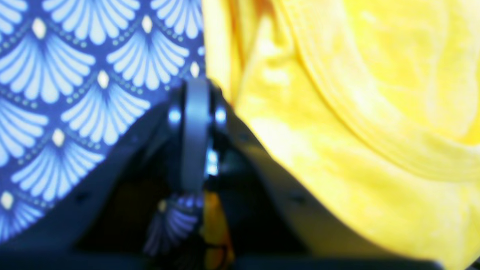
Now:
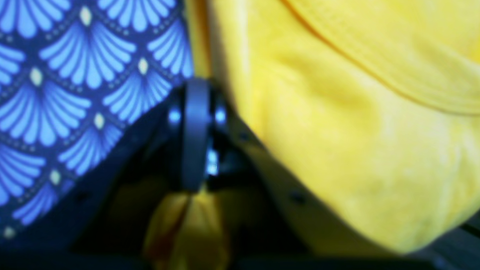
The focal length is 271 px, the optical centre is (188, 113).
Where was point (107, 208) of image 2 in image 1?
on the gripper
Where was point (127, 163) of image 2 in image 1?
on the gripper
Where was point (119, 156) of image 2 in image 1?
on the gripper
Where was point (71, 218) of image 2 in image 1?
on the gripper
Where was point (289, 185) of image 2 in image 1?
on the gripper
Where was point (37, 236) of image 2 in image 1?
on the gripper
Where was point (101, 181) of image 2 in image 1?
on the gripper
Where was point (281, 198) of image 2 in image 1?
on the gripper
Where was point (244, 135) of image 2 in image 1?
on the gripper
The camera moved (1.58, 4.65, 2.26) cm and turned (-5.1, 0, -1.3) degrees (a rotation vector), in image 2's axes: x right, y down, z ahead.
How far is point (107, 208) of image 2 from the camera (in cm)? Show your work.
In image 1: it moves with the camera, so can't triangulate
Estimated depth: about 6.2 cm
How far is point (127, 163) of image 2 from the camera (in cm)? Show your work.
In image 1: it moves with the camera, so can't triangulate
Estimated depth: about 7.6 cm
